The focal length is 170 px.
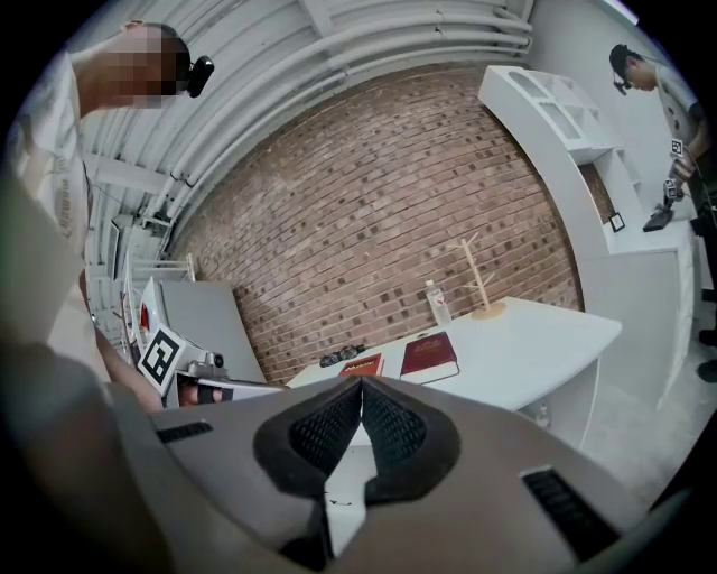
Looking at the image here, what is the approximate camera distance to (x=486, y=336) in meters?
0.48

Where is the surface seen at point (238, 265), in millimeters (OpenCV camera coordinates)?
(-942, -212, 1127)

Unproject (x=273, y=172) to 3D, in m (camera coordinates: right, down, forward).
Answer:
(-0.634, -0.883, 1.004)

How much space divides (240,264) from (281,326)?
595 mm

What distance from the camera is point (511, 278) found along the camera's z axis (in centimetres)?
70.9

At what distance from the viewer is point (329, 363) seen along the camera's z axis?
86.2cm

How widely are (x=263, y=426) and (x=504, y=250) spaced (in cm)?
105.8

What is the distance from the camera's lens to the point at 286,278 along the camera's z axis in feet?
3.34

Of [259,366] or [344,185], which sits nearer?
[344,185]

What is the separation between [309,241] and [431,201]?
72.0cm

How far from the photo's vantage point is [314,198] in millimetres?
939

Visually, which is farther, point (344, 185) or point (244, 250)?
point (244, 250)

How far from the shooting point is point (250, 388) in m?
0.14

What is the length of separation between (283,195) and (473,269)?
119.2cm

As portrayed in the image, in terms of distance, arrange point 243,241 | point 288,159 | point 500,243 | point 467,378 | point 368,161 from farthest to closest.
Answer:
point 243,241 > point 288,159 > point 368,161 > point 500,243 > point 467,378

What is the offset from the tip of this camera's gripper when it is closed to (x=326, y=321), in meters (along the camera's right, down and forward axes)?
(-0.193, 0.114, 0.864)

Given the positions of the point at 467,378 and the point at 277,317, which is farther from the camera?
the point at 277,317

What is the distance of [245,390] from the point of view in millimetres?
133

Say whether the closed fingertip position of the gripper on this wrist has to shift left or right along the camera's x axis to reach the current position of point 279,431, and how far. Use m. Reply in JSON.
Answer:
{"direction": "left", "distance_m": 0.022}

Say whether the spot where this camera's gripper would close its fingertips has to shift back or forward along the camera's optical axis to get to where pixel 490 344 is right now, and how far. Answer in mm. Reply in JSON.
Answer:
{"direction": "forward", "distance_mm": 322}

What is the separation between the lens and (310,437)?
0.06m

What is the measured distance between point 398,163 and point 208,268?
5.674ft

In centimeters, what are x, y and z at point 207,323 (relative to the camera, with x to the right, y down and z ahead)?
(-94.3, 18.9, 82.7)

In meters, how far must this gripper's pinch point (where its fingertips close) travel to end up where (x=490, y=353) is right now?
0.48

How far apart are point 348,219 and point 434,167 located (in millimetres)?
559

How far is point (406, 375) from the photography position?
41.6 centimetres

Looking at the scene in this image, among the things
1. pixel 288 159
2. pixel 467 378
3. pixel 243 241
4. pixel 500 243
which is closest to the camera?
pixel 467 378
